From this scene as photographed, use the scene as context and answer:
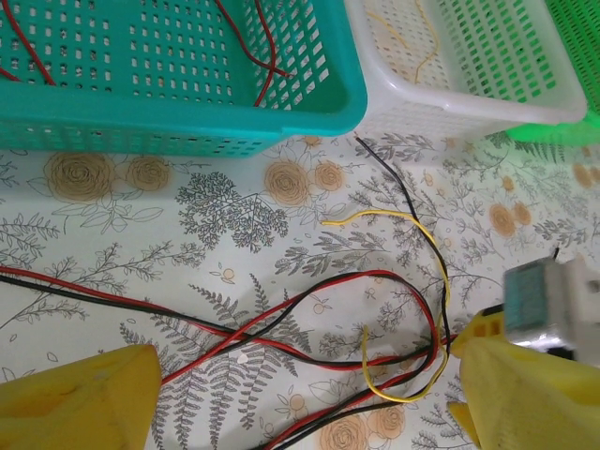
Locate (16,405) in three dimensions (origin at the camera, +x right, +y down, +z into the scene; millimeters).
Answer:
(-54, 34, 68)

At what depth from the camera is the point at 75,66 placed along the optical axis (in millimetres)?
253

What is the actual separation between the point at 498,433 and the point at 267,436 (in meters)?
0.192

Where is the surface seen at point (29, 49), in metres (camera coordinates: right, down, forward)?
(-0.181, -0.117, 0.240)

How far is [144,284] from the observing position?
9.12 inches

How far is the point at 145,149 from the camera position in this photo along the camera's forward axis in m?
0.235

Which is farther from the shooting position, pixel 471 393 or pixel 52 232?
pixel 52 232

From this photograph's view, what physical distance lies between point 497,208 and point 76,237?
406 mm

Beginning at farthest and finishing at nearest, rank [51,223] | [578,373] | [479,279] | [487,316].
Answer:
[479,279]
[487,316]
[51,223]
[578,373]

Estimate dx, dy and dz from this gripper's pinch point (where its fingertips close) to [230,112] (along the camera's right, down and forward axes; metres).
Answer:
(-0.037, -0.088, 0.080)

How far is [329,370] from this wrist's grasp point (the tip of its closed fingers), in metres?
0.187

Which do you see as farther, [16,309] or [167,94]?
[167,94]

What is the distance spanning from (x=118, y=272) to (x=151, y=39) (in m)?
0.185

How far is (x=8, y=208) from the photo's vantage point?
0.213 metres

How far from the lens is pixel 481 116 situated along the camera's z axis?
27.3 cm

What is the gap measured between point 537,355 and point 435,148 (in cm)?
35.0

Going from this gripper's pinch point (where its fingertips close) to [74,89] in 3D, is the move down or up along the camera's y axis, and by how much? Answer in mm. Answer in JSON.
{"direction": "up", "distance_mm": 89}

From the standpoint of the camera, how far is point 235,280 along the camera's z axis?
0.258 meters

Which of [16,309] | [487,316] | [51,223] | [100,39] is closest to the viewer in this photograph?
[16,309]

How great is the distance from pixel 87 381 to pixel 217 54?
0.296 meters

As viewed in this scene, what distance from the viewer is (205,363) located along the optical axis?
232 millimetres

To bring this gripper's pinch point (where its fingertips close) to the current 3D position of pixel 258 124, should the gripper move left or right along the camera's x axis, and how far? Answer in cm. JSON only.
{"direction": "left", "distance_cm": 2.4}

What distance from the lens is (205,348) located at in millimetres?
235

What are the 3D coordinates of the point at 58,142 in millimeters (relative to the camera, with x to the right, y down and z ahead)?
(-136, -47, 201)

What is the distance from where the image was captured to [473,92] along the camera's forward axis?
16.58 inches

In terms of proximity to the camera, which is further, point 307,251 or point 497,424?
point 307,251

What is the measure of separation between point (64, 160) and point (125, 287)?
0.092 meters
